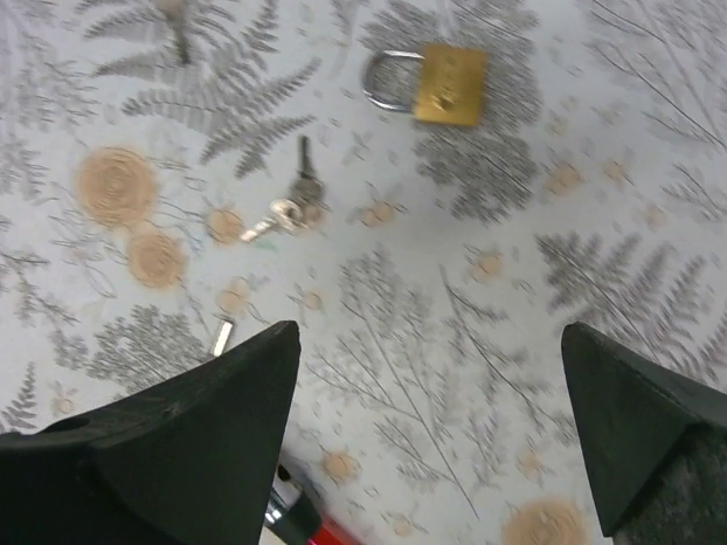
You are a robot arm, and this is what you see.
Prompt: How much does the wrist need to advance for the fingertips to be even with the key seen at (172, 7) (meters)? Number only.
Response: 0.174

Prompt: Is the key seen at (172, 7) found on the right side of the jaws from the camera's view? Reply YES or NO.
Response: NO.

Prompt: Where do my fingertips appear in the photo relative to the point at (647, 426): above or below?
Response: Above.

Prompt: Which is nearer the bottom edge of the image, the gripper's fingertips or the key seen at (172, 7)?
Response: The gripper's fingertips.

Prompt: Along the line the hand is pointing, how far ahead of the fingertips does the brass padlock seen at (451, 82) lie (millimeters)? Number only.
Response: 142

